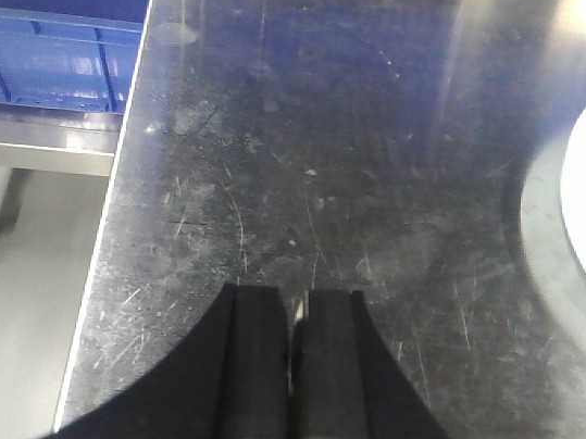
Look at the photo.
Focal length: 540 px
[request] Estimate how far from the lens the blue bin at pixel <42, 59> is.
[reply] 629 mm
[request] For this image, is the spot at <563, 100> less than 200 mm away from the camera?
[reply] nope
[request] What is the distance between the blue bin at pixel <42, 59> and the spot at <563, 100>, measured point to point?
[reply] 562 mm
[request] the spot at <145, 247> further than 500 mm from cam
[reply] nope
[request] From where this photo was taken, how far away is the spot at <484, 87>?
[reply] 319 mm
